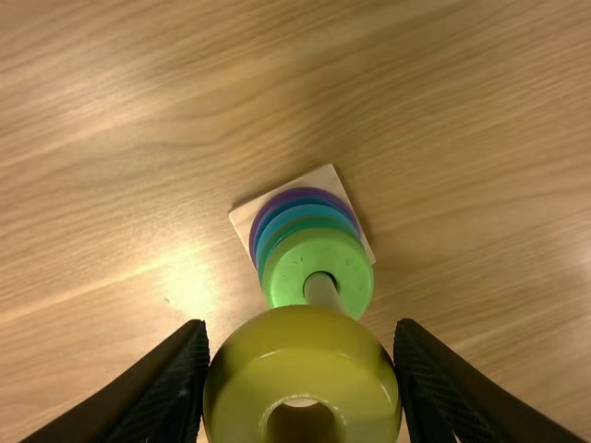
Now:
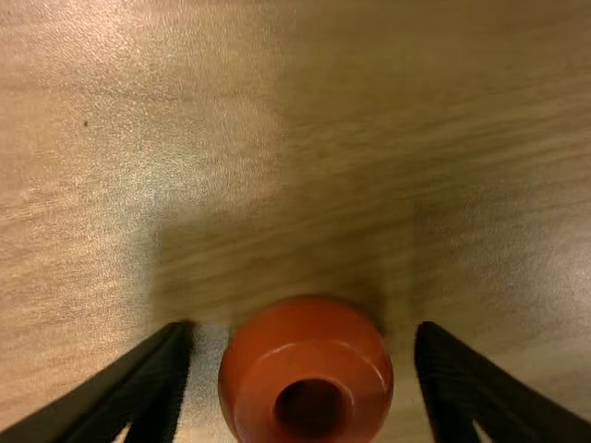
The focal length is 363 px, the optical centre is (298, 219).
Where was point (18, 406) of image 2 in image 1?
out of view
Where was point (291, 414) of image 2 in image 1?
moved
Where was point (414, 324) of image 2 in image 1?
on the gripper
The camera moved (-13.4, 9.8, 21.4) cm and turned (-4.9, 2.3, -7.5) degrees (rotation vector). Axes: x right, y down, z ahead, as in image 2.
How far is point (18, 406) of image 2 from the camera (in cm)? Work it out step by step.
In image 1: out of view, so can't triangulate
Depth by eye ≈ 9.8 cm
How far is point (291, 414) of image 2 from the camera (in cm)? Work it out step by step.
In image 1: it moved, so can't triangulate
Depth by eye ≈ 8.3 cm
